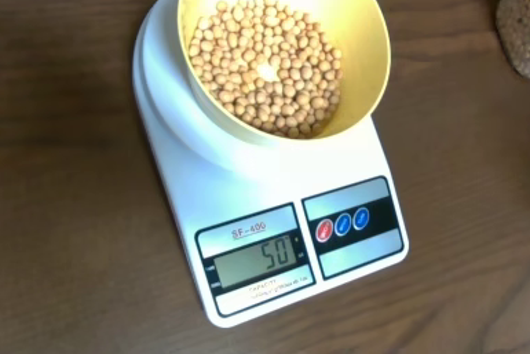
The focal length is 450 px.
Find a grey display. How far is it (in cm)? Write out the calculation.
Pixel: (267, 256)
Edges: (217, 273), (292, 248)
Size in the image = sqrt((292 - 217)^2 + (273 - 248)^2) = 79 px
True size ≈ 5.0 cm
Depth = focal length * true size / size in the image = 450 * 5.0 / 79 = 28.5 cm
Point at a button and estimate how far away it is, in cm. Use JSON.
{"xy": [362, 216], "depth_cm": 30.4}
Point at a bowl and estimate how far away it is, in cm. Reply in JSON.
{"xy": [362, 18], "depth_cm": 26.1}
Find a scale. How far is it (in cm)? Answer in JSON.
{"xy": [289, 221], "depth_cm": 28.6}
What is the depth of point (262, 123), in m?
0.26
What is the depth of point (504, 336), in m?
0.35
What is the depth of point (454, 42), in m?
0.38
